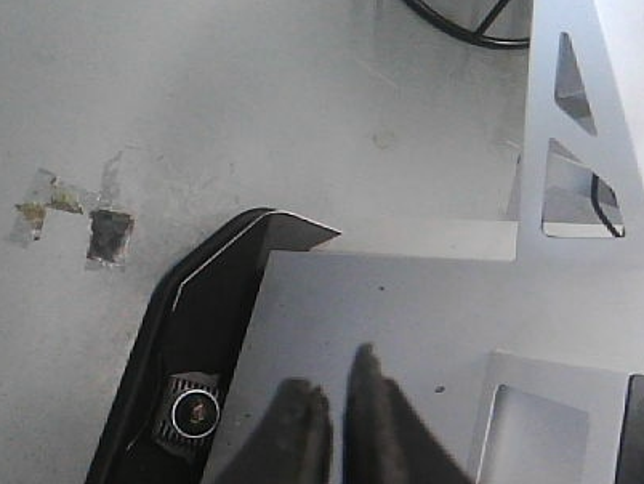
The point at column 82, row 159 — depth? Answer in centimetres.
That's 98.3 centimeters.
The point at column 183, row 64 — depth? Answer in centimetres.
That's 105.2 centimeters.
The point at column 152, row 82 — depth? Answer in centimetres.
That's 103.3 centimeters.
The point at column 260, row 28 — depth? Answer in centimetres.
That's 110.3 centimeters.
